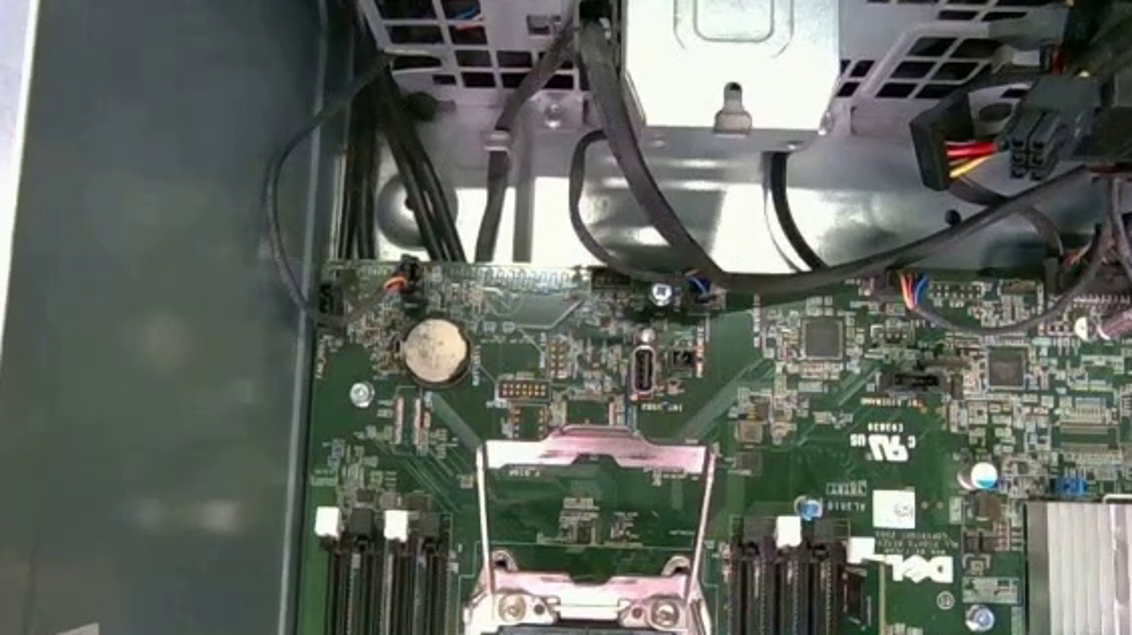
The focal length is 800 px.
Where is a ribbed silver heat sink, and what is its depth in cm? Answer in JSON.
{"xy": [1110, 569], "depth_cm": 23.4}
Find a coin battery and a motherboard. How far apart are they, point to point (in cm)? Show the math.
Coin battery: at (437, 348), depth: about 25.1 cm
Motherboard: at (823, 420), depth: about 25.1 cm
Difference across the image: about 12.4 cm
Depth difference = 25.1 - 25.1 = 0.0 cm
Total distance = sqrt(difference across the image^2 + depth difference^2) = sqrt(12.4^2 + 0.0^2) = 12.4 cm
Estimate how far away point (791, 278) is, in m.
0.248
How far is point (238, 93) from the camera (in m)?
0.193
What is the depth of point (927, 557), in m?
0.245
